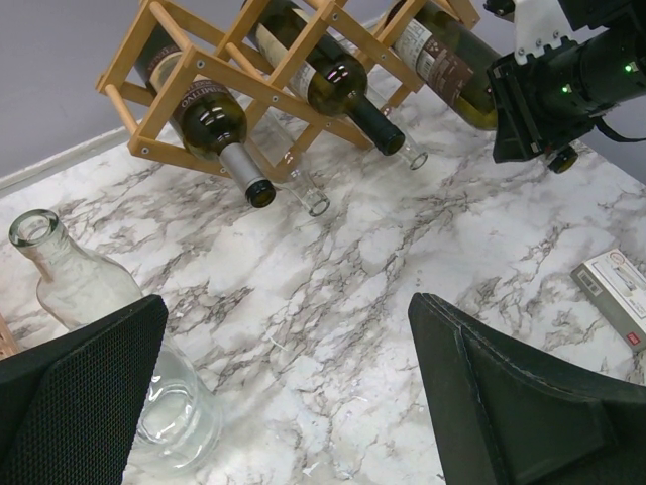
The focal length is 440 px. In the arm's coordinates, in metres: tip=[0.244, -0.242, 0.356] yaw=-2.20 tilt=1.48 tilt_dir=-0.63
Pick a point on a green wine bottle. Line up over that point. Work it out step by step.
Green wine bottle: at (439, 50)
Where the gripper would land: (291, 464)
Offset right in the picture ≈ 0.162 m
Offset up in the picture ≈ 0.395 m
Picture right, in the arm's axes = (cos(yaw), sin(yaw)) = (cos(-2.20), sin(-2.20)) = (-0.589, -0.808)
Picture up, in the arm's axes = (-sin(yaw), cos(yaw)) = (0.808, -0.589)
Move = offset right × picture right + offset up × picture up = 0.162 × (-0.589, -0.808) + 0.395 × (0.808, -0.589) = (0.224, -0.364) m
Target = tip + move = (0.244, -0.242) + (0.224, -0.364) = (0.468, -0.606) m
Length of the move = √(0.224² + (-0.364)²) = 0.427 m
Lined up already (within 0.02 m)? 0.427 ≥ 0.02, so no
